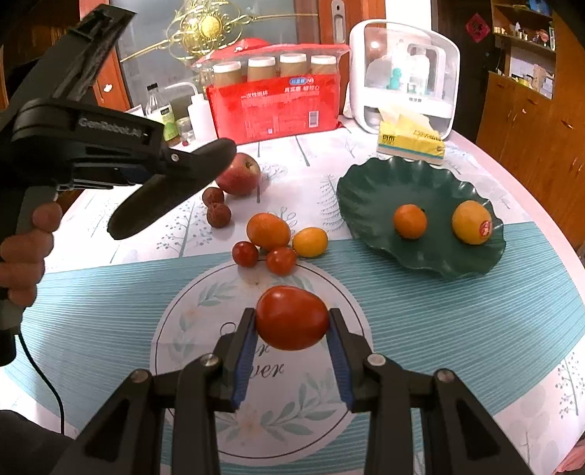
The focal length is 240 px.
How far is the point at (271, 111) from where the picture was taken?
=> Looks like 0.448 m.
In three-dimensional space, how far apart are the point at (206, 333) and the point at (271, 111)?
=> The distance is about 0.434 m.
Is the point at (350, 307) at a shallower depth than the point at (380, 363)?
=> no
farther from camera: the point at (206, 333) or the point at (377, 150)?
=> That would be the point at (377, 150).
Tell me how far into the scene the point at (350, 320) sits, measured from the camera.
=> Roughly 0.196 m from the viewpoint.
